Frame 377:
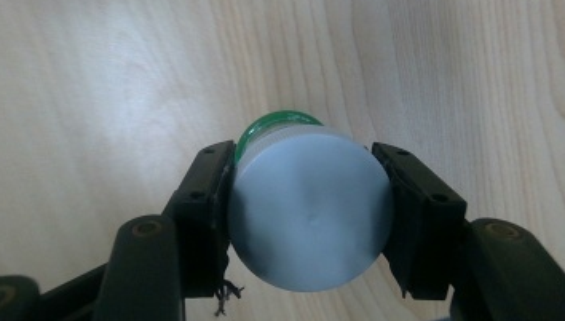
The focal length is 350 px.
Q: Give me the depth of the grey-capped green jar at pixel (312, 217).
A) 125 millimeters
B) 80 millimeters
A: B
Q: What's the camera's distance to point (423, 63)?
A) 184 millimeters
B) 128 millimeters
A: A
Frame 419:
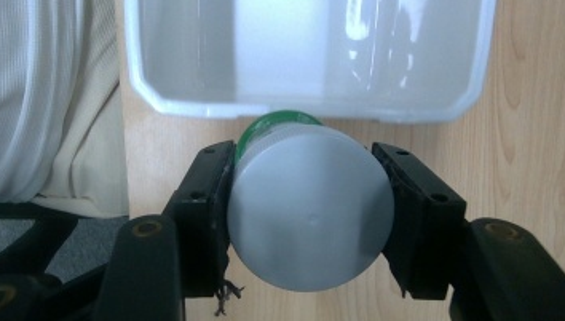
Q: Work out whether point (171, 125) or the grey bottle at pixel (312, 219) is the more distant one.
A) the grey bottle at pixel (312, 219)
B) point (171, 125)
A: B
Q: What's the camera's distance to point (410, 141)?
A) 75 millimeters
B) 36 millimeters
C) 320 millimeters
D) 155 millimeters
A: C
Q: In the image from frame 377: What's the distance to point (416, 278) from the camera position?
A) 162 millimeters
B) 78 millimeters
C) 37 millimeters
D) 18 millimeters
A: B
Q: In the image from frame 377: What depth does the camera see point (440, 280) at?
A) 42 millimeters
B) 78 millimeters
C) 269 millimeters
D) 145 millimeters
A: B
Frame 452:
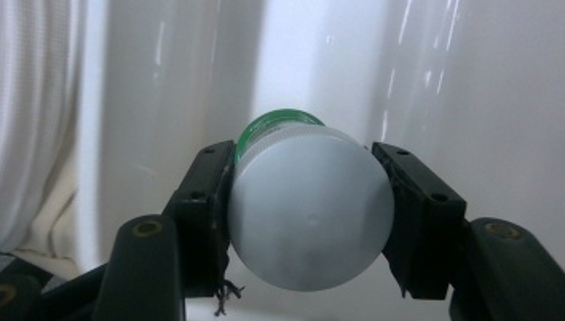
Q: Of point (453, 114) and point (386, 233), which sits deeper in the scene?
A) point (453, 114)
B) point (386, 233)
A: A
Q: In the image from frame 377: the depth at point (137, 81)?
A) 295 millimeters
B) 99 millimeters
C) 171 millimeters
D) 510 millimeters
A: C
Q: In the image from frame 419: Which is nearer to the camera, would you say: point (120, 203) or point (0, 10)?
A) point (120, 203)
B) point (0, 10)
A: B
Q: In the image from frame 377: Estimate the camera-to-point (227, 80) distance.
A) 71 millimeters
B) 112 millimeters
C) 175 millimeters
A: C
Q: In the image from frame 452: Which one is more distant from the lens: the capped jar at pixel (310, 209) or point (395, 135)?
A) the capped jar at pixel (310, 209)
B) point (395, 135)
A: B
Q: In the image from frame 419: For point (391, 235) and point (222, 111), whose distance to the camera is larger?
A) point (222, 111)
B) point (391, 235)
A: A
